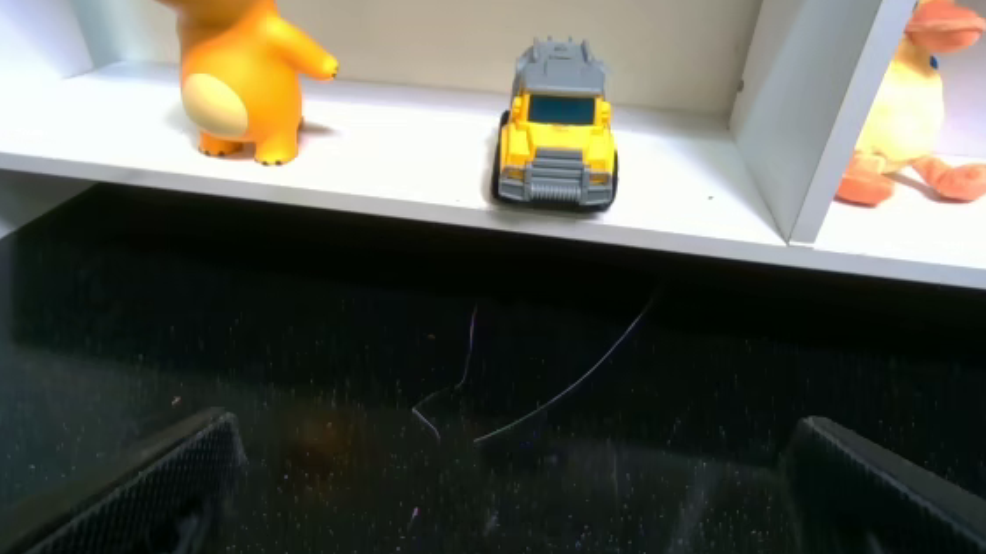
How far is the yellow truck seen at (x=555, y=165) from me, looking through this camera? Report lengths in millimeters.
268 millimeters.
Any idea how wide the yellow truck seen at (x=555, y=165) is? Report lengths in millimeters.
53 millimeters.
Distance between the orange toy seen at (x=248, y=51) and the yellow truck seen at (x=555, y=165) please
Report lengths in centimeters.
17.5 centimeters.
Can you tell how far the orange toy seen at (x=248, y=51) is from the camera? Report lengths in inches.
11.8 inches.
